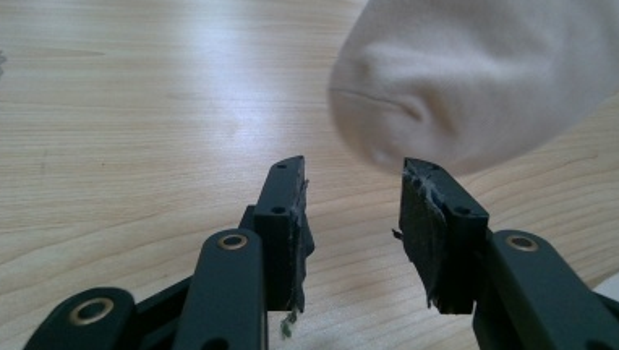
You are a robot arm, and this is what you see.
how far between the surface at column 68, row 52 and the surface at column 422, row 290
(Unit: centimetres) 25.0 centimetres.
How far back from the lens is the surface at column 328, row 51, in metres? 0.315 metres.
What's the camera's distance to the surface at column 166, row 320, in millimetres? 67 millimetres.
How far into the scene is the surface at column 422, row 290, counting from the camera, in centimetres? 14.8 centimetres.
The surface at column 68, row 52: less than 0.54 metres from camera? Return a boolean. True
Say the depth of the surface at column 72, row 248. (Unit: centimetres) 13.1 centimetres.
